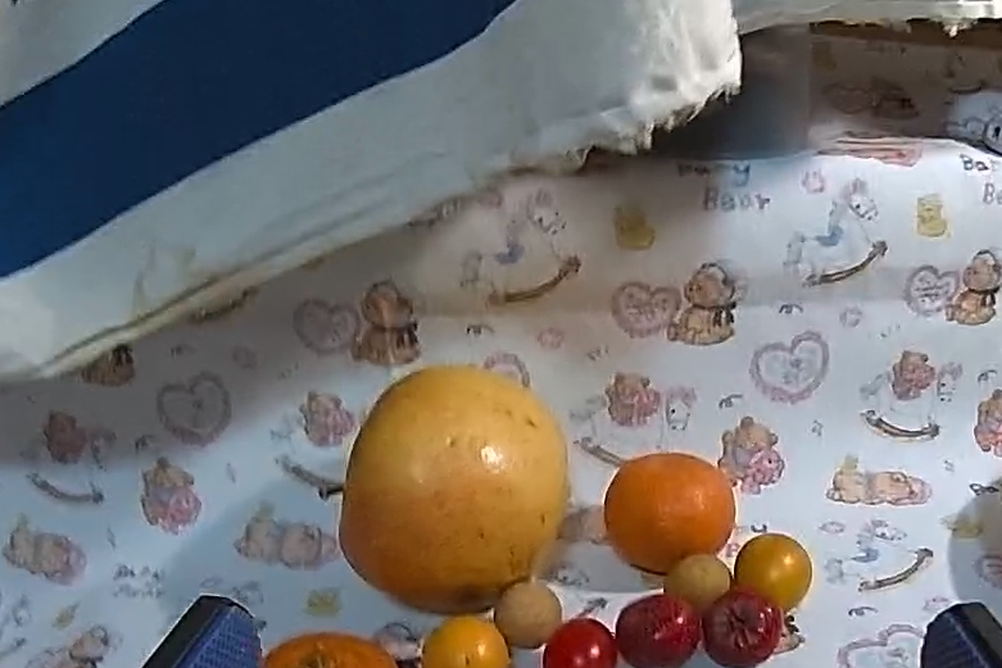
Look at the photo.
The big yellow grapefruit at (x=457, y=467) is approximately seven centimetres in width.
